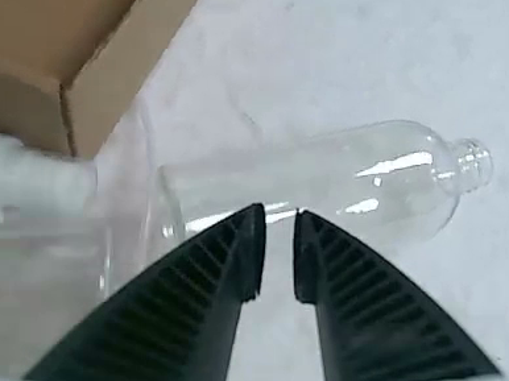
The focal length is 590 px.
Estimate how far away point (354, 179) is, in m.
0.23
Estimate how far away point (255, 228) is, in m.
0.13
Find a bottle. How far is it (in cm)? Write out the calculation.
Location: (368, 178)
Edges: (158, 186), (490, 176)
Size in pixels = √((490 − 158)² + (186 − 176)²) = 332 px
Physical size ≈ 13.0 cm
Depth = focal length × physical size ÷ size in pixels = 590 × 13.0 ÷ 332 = 23.1 cm
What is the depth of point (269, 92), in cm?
24.1
